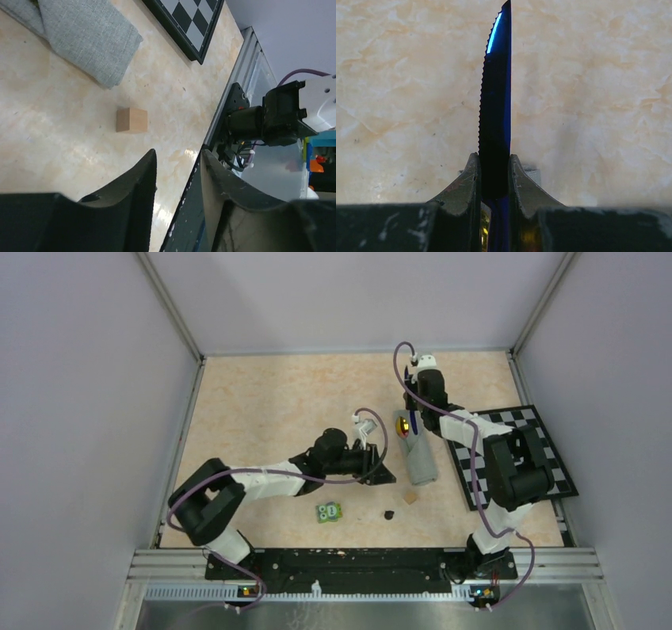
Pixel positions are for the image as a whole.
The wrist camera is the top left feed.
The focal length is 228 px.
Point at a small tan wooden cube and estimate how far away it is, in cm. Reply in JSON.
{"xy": [131, 119], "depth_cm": 24.4}
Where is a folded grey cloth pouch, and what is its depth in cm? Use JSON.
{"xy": [84, 36], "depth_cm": 21.0}
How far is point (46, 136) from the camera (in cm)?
20.1
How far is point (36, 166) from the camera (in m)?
0.19
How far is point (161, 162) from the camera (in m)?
0.30
